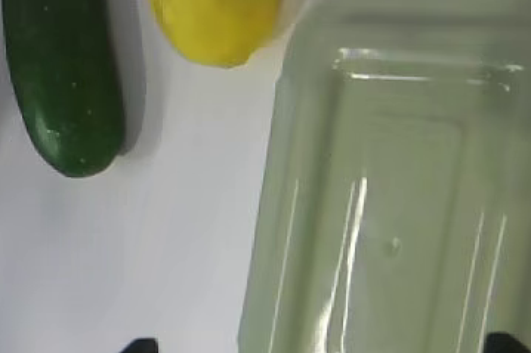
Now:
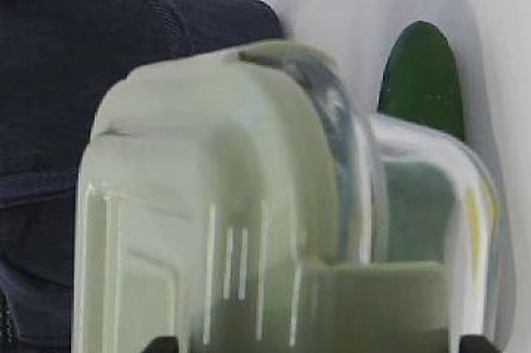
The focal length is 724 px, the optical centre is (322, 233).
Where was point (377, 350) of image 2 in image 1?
out of view
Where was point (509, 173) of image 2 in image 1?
out of view
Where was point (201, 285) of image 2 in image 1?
out of view
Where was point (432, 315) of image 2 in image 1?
moved
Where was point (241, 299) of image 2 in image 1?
out of view
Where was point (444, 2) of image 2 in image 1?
out of view
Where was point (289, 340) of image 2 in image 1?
out of view
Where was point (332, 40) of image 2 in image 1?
out of view
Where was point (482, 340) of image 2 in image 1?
on the gripper
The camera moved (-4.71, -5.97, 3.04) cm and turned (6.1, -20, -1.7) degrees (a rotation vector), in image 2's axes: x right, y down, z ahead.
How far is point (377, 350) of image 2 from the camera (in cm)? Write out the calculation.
Same point in image 1: out of view, so can't triangulate
Estimated depth: about 10.1 cm
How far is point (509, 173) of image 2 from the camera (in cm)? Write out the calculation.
Same point in image 1: out of view, so can't triangulate
Estimated depth: about 33.4 cm
